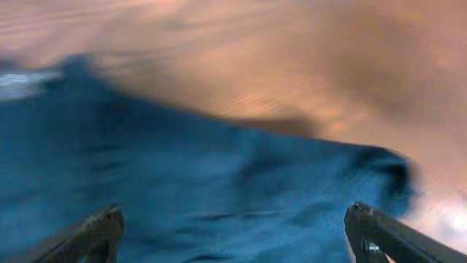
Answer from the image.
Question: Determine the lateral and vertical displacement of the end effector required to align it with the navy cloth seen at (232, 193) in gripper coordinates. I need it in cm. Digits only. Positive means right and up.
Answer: [-0.3, -11.5]

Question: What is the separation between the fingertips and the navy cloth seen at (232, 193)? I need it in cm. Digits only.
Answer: 18.7

